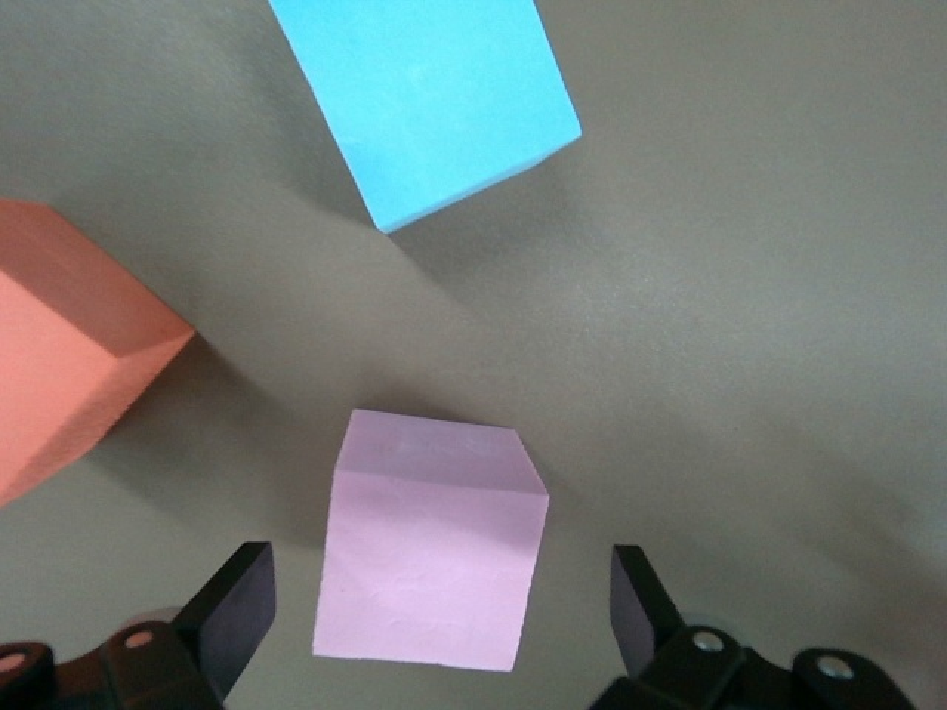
Operator: Suppose a straight sweep across the picture passes the orange block at (86, 336) and then the purple block at (438, 506). Does it end on the left or right side?
Robot: right
Operator: If this photo were rotated 90 degrees counterclockwise, would the orange block at (86, 336) be above or below the purple block at (438, 506)?
Robot: below
Operator: Using screen coordinates where y increases downward, is the dy needed to move a cursor from the orange block at (86, 336) to the purple block at (438, 506) negative or positive?
Robot: positive
